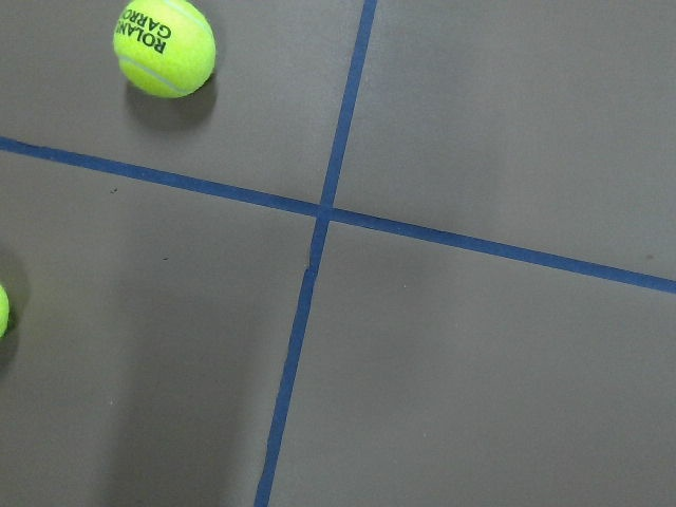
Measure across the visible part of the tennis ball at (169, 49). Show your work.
Physical size ≈ 6.6 cm
Opposite edges: (114, 49), (216, 49)
Size in the image = 216 - 114 = 102 px
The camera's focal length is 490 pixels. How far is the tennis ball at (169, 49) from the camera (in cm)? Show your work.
Depth = focal length * physical size / size in the image = 490 * 6.6 / 102 = 31.7 cm
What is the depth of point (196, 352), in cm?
36.4
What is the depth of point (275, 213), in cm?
37.5
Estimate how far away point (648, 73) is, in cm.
39.8
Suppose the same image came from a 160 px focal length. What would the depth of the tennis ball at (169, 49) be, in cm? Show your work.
Depth = focal length * physical size / size in the image = 160 * 6.6 / 102 = 10.4 cm
